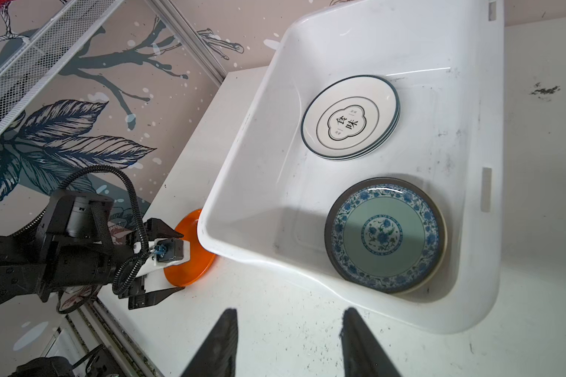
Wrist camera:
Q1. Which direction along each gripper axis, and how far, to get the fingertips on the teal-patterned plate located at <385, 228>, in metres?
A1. In the gripper's own frame, the offset from the fingertips to the teal-patterned plate located at <385, 228> is 0.137 m to the right, 0.128 m down and 0.217 m forward.

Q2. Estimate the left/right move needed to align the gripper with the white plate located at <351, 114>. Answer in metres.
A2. The side-to-side move that centers the gripper on the white plate located at <351, 114> is 0.121 m to the right.

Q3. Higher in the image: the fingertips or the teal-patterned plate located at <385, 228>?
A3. In the image, the teal-patterned plate located at <385, 228> appears higher than the fingertips.

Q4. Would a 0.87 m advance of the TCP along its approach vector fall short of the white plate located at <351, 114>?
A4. No.

